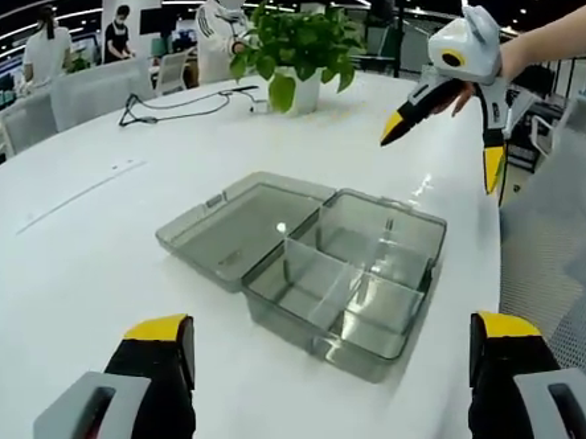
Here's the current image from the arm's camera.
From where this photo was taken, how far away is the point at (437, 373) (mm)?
161
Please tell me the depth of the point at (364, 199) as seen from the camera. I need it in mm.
275
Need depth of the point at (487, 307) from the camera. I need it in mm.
202
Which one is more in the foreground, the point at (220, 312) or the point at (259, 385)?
point at (259, 385)
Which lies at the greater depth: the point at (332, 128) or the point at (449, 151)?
point at (332, 128)
